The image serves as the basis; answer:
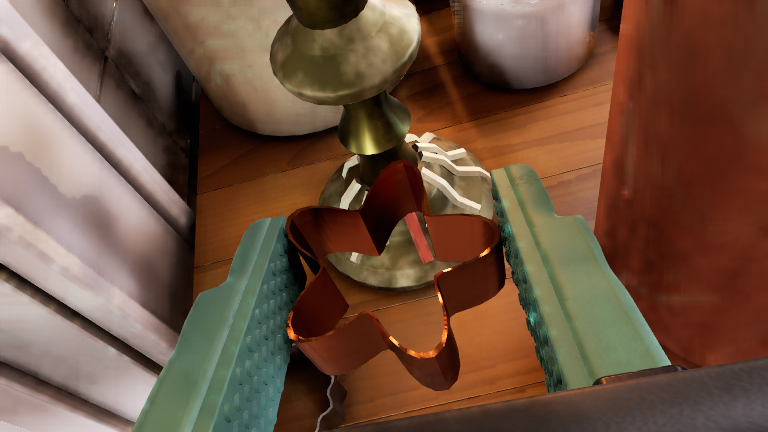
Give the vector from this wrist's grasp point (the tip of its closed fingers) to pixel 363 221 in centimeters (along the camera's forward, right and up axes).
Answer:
(-0.5, -0.8, 0.1)

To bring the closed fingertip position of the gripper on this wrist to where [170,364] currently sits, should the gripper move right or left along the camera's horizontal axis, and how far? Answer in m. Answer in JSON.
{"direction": "left", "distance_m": 0.041}

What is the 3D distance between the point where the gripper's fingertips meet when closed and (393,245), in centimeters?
15.9

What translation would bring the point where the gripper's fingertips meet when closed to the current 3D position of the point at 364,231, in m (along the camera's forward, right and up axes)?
(-0.001, -0.007, -0.001)

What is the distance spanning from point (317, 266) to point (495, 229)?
0.141ft

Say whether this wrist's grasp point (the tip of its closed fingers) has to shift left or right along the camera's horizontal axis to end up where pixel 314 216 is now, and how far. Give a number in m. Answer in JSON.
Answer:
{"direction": "left", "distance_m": 0.020}

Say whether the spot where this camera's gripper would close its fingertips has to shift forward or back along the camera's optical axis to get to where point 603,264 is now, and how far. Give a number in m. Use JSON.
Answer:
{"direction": "back", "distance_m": 0.051}

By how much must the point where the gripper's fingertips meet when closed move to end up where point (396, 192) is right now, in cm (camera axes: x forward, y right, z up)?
(0.5, 0.1, 0.9)

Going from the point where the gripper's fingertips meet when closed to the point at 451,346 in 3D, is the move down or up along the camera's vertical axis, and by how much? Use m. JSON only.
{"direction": "down", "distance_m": 0.025}

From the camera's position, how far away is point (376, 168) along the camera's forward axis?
0.293m

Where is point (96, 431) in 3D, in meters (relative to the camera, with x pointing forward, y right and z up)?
(0.372, -0.179, -0.134)

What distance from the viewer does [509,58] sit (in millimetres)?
353

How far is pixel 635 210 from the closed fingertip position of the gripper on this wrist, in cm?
8.5

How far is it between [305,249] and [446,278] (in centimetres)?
4.2

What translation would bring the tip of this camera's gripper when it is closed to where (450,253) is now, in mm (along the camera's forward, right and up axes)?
(0, 14, -7)

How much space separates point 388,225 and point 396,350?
42 millimetres

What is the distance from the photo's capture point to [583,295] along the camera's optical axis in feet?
0.310

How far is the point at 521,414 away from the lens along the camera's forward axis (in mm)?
62

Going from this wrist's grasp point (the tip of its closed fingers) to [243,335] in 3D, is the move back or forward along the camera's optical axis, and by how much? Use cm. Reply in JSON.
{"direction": "back", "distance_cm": 4.3}

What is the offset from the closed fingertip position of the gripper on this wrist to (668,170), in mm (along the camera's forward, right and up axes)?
(7, 74, 15)
